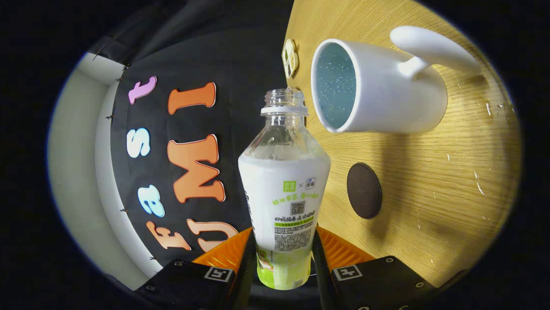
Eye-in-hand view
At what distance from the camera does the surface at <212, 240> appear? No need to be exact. Roughly 74 cm from the viewpoint.
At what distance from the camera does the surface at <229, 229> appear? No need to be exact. Roughly 74 cm from the viewpoint.
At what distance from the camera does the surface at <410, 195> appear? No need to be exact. Roughly 13 cm from the viewpoint.
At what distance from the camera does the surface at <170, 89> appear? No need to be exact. Roughly 70 cm from the viewpoint.
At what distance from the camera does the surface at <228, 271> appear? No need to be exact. Roughly 6 cm from the viewpoint.
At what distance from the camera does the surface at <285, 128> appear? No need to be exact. Roughly 10 cm from the viewpoint.
